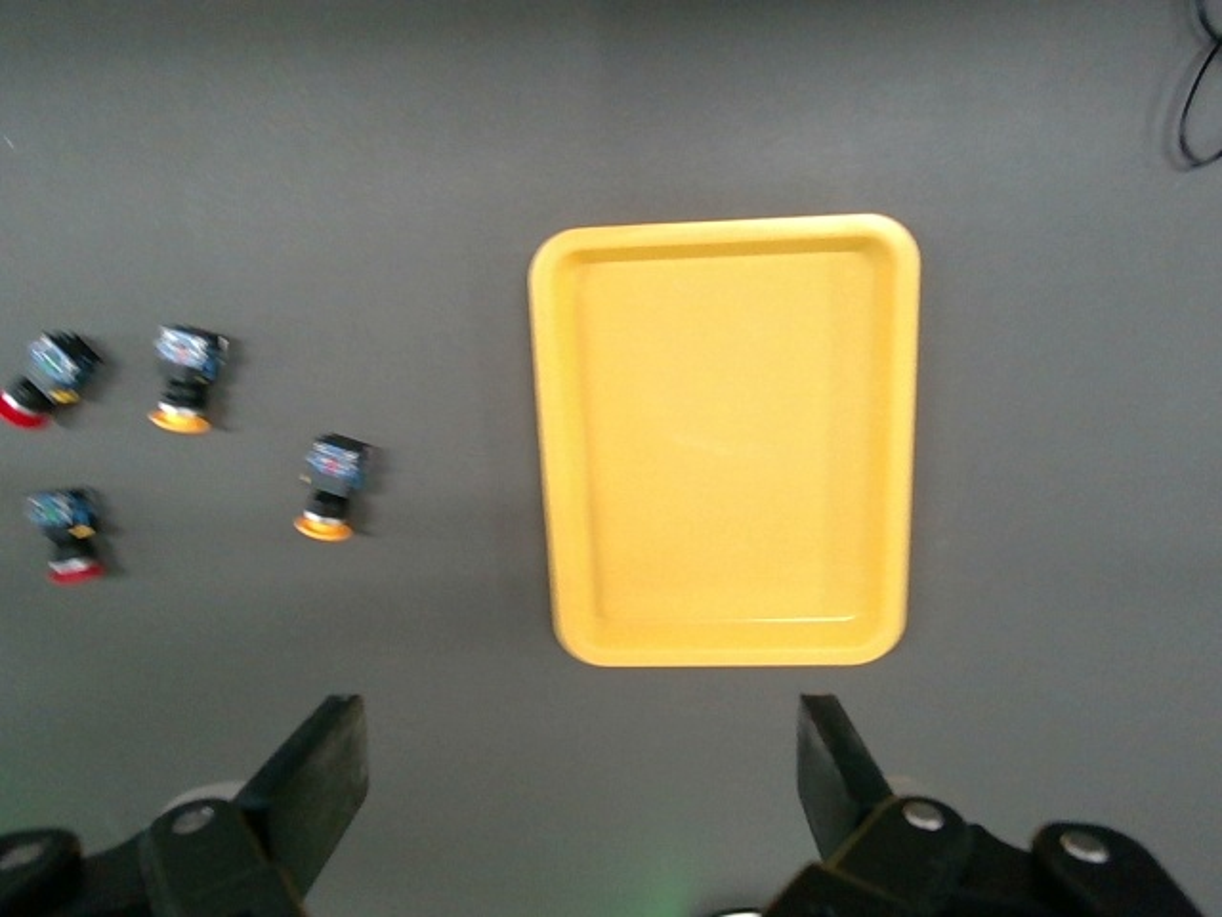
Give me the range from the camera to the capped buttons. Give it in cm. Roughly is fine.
57 centimetres.
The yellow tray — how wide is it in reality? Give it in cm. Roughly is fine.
I'd estimate 27 centimetres.
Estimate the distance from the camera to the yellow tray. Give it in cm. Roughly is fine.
Maybe 56 centimetres.
